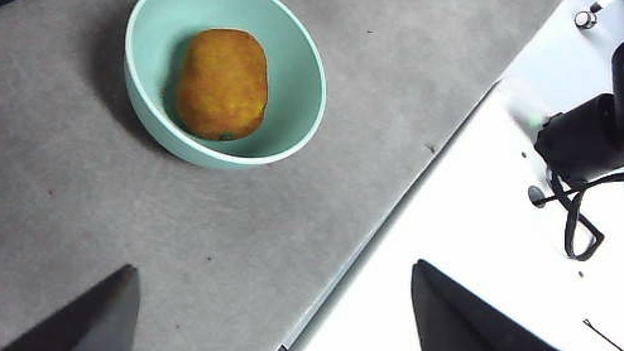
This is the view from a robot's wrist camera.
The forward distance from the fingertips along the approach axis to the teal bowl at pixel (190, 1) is 25.0 centimeters.
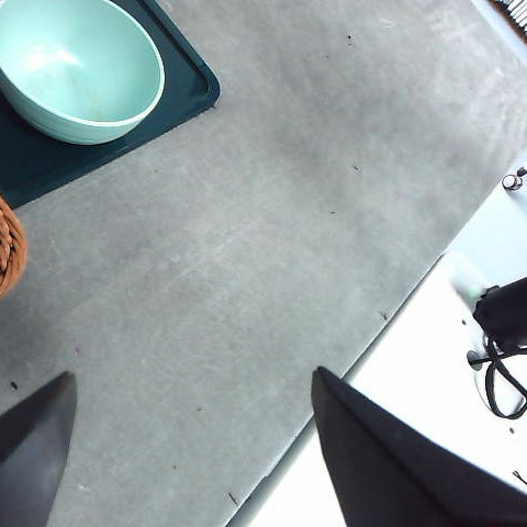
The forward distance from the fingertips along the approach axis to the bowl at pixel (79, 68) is 32.7 centimeters.
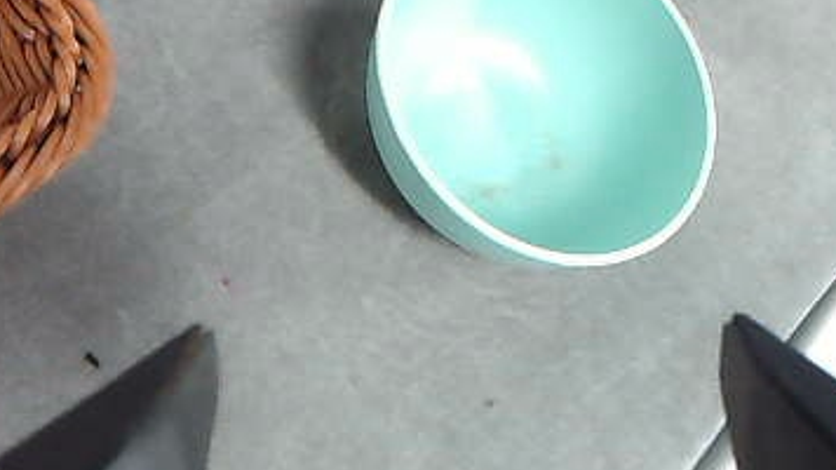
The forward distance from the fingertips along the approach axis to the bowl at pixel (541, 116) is 26.1 centimeters.
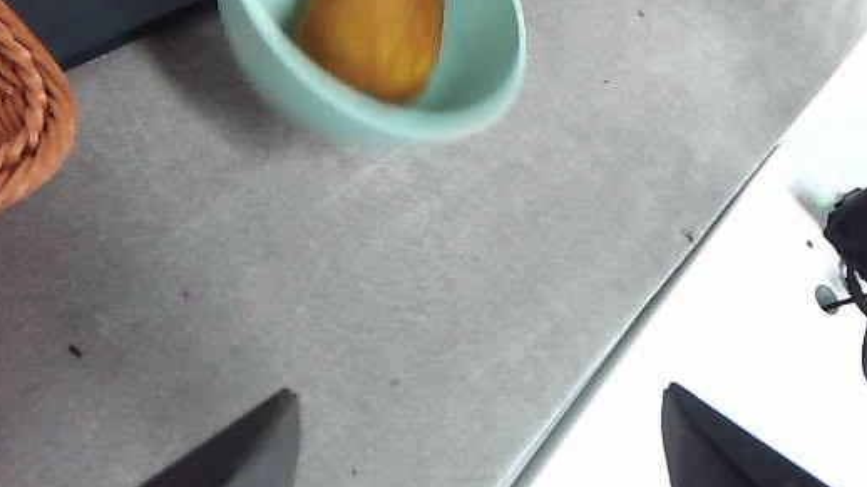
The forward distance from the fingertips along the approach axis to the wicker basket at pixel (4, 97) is 13.9 centimeters.
